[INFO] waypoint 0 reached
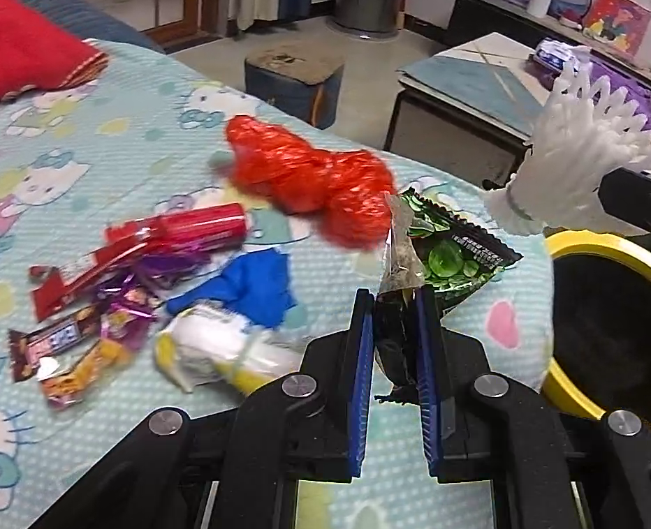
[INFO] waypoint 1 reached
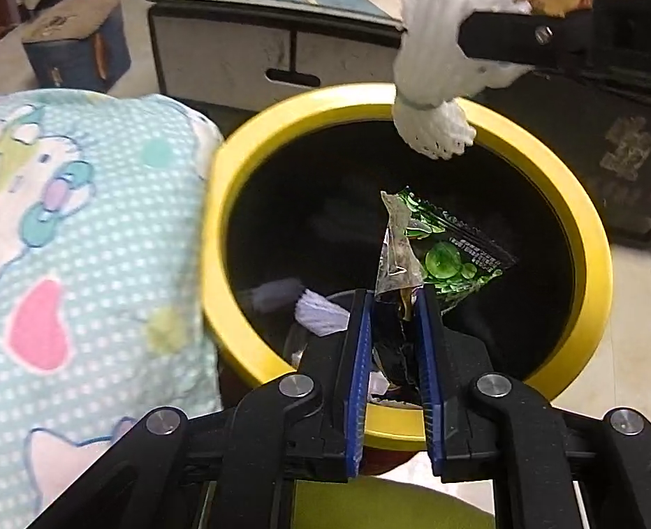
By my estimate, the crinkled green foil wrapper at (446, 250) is 14 centimeters from the camera.
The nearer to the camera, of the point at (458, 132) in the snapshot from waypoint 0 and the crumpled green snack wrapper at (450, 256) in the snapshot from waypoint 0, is the crumpled green snack wrapper at (450, 256) in the snapshot from waypoint 0.
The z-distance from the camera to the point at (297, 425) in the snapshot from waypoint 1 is 8 centimeters.
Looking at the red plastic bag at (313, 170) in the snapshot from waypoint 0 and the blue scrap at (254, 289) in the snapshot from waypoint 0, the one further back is the red plastic bag.
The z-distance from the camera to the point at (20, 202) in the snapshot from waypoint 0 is 29 centimeters.
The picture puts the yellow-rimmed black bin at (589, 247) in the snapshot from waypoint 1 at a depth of 24 centimeters.
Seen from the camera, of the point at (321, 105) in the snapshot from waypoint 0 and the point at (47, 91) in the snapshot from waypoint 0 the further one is the point at (321, 105) in the snapshot from waypoint 0.
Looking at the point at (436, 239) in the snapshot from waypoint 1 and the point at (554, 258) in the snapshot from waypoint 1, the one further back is the point at (554, 258) in the snapshot from waypoint 1.
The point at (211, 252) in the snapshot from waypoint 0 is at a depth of 28 centimeters.
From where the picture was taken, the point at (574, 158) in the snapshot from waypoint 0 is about 14 centimeters away.
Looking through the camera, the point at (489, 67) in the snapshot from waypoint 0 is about 98 centimeters away.
